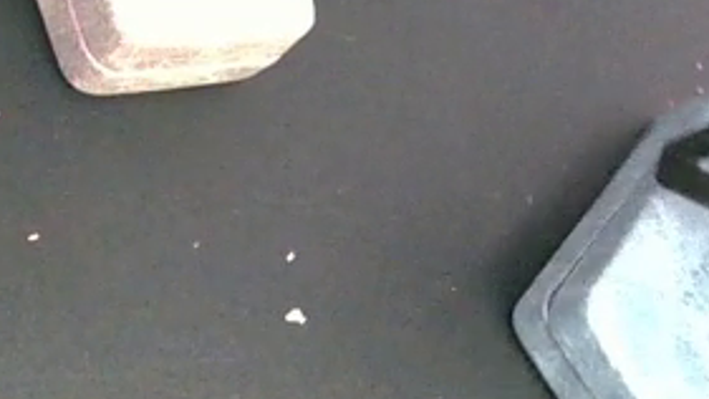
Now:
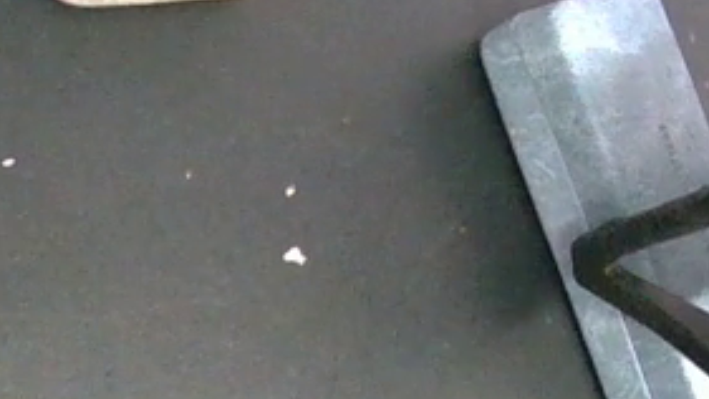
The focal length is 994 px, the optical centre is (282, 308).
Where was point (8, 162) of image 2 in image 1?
[33, 237]
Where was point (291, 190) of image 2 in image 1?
[292, 256]
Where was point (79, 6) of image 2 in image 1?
[96, 95]
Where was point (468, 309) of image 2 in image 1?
[460, 363]
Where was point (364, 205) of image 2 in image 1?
[360, 268]
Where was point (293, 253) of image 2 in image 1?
[295, 314]
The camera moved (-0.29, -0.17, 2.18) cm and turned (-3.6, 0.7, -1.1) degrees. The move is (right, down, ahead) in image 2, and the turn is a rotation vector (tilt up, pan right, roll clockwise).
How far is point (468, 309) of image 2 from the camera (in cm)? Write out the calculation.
Match in image 1: (460, 363)
Lens distortion: small
Corrected for the turn = (460, 363) rotated by (3.6, -0.7, 1.1) degrees = (447, 304)
Shift in x = 447 - 468 = -21 px
Pixels from centre = 447 - 282 = 165 px
Depth = (focal length * move right - pixels from centre * move ahead) / shift = (994 * (-0.29) - 165 * 2.18) / (-21) = (-288.26 - 359.7) / (-21) = -647.96 / (-21) = 30.9 cm
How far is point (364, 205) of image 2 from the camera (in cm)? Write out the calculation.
Match in image 1: (360, 268)
Lens distortion: small
Corrected for the turn = (360, 268) rotated by (3.6, -0.7, 1.1) degrees = (349, 207)
Shift in x = 349 - 364 = -15 px
Pixels from centre = 349 - 282 = 67 px
Depth = (focal length * move right - pixels from centre * move ahead) / shift = (994 * (-0.29) - 67 * 2.18) / (-15) = (-288.26 - 146.06) / (-15) = -434.32 / (-15) = 29.0 cm
